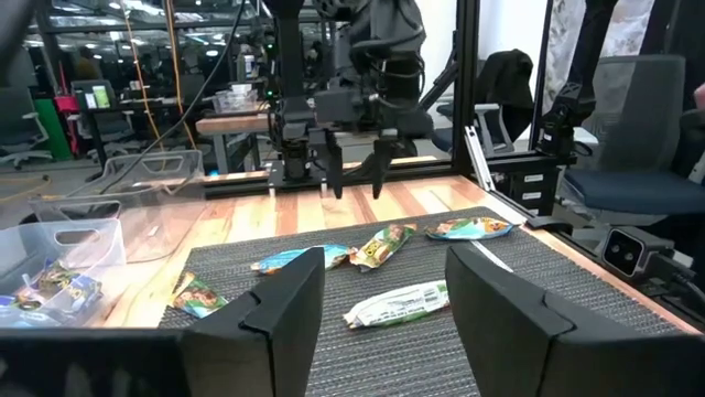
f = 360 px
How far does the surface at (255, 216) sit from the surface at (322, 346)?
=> It's about 356 mm.
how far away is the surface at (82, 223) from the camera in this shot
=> It's roughly 434 mm from the lens.
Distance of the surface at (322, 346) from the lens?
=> Depth: 331 mm.
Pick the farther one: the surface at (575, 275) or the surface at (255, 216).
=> The surface at (255, 216) is more distant.
